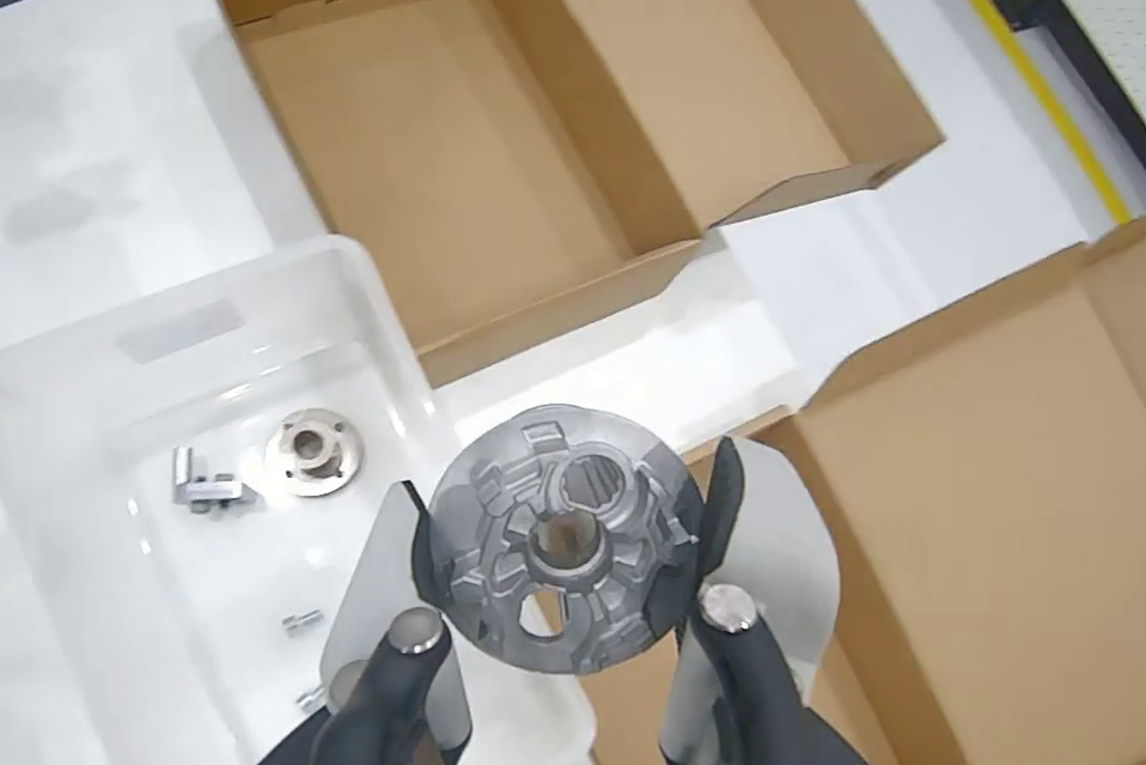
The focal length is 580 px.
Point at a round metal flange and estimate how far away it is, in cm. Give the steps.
Position in the image: (316, 447)
Edges: (275, 430), (354, 475)
Apparent span = sqrt((354 - 275)^2 + (475 - 430)^2) = 91 px
Physical span ≈ 5.3 cm
Depth = focal length * physical span / apparent span = 580 * 5.3 / 91 = 33.8 cm
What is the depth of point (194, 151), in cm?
37.4
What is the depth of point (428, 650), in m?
0.083
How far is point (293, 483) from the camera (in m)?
0.353
